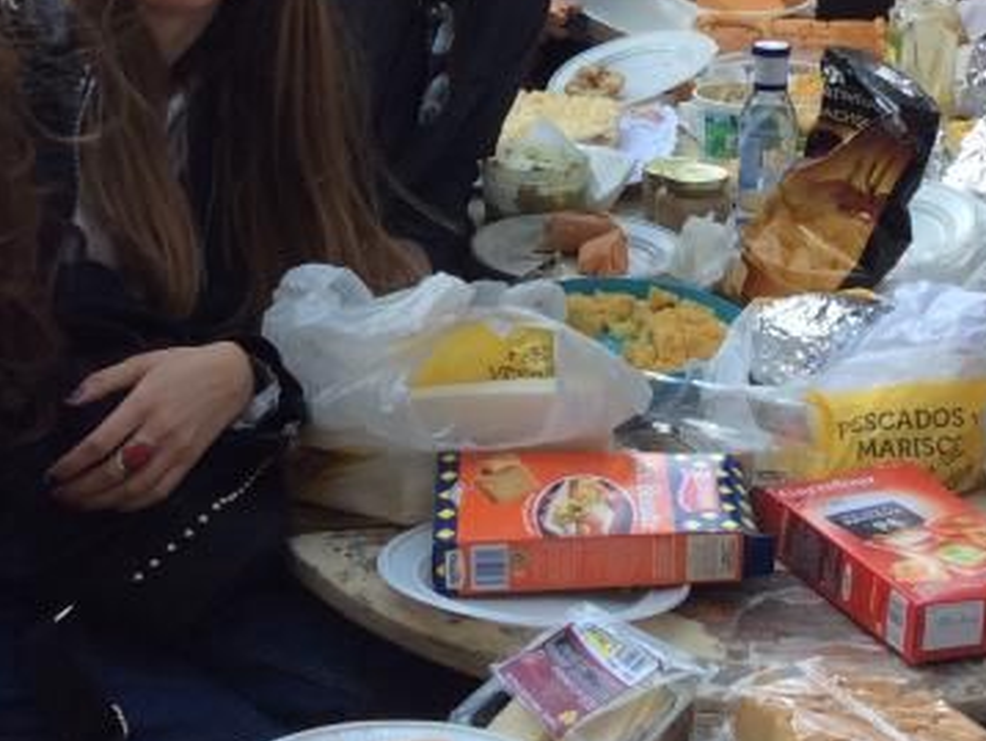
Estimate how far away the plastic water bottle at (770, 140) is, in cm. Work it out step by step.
Endpoints: (760, 39), (753, 214)
Actual span: about 27.3 cm
Span in pixels = sqrt((760 - 753)^2 + (214 - 39)^2) = 175 px
Focal length: about 1970 px
Depth = focal length * actual span / span in pixels = 1970 * 27.3 / 175 = 307.3 cm
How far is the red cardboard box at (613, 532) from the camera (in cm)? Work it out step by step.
Endpoints: (432, 526), (752, 514)
Actual span: about 32.2 cm
Span in pixels = sqrt((752 - 432)^2 + (526 - 514)^2) = 320 px
Depth = focal length * actual span / span in pixels = 1970 * 32.2 / 320 = 198.2 cm
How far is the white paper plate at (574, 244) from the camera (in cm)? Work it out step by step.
Endpoints: (473, 246), (675, 243)
Actual span: about 29.9 cm
Span in pixels = sqrt((675 - 473)^2 + (246 - 243)^2) = 202 px
Depth = focal length * actual span / span in pixels = 1970 * 29.9 / 202 = 291.6 cm
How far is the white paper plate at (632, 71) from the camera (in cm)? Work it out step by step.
Endpoints: (548, 86), (716, 51)
Actual span: about 33.0 cm
Span in pixels = sqrt((716 - 548)^2 + (86 - 51)^2) = 172 px
Depth = focal length * actual span / span in pixels = 1970 * 33.0 / 172 = 378.0 cm
